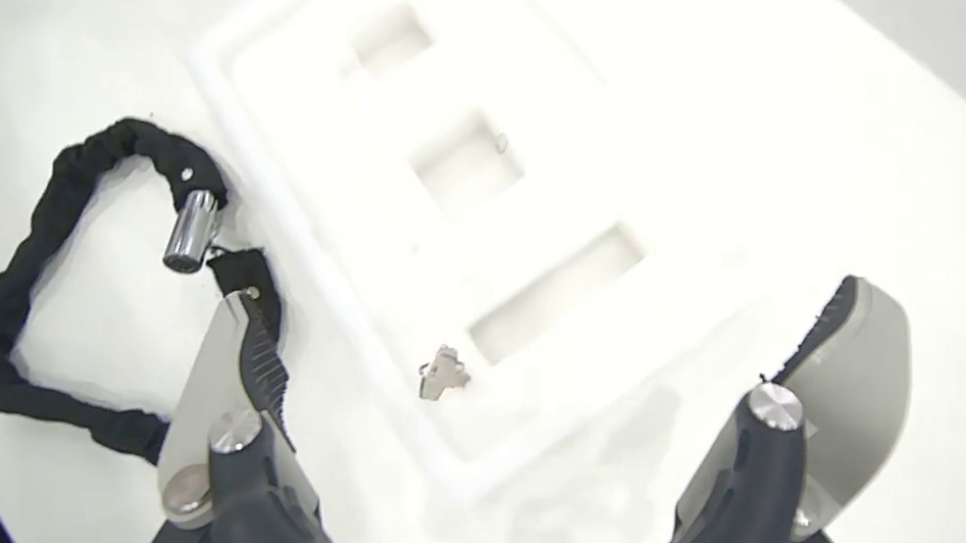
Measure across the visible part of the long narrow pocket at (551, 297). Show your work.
Real span ≈ 9.5 cm
Opposite edges: (480, 349), (632, 240)
Span in pixels = √((632 - 480)² + (349 - 240)²) = 187 px
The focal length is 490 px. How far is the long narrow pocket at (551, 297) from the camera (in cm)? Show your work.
Distance from the camera = focal length · real span / span in pixels = 490 · 9.5 / 187 = 24.9 cm
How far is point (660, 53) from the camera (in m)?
0.304
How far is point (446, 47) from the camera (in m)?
0.282
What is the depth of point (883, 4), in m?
0.302
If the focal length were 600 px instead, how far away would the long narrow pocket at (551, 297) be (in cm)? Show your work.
Distance from the camera = focal length · real span / span in pixels = 600 · 9.5 / 187 = 30.5 cm
